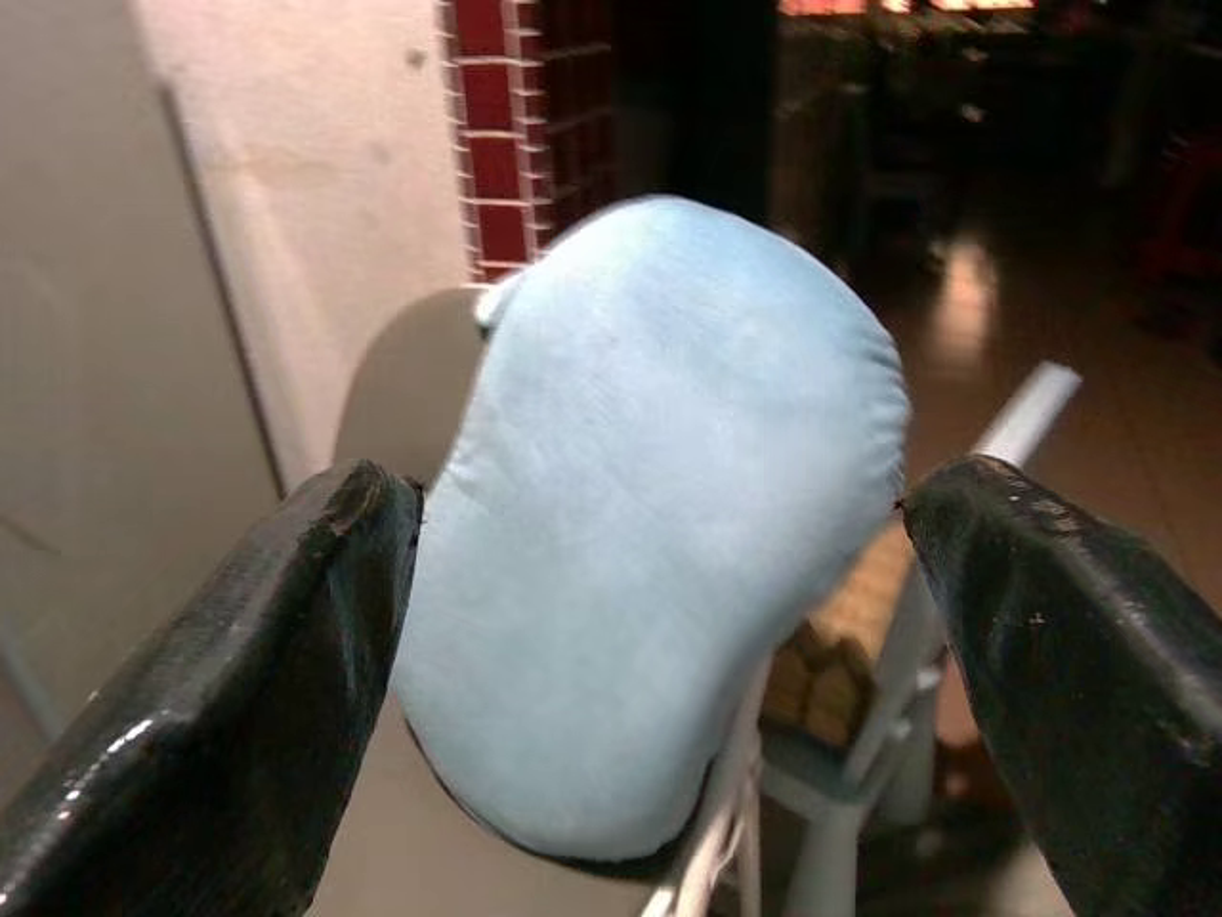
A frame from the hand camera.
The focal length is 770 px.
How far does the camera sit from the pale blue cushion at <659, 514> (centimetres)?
About 48.7 cm
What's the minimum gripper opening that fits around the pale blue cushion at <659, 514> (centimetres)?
About 27.8 cm
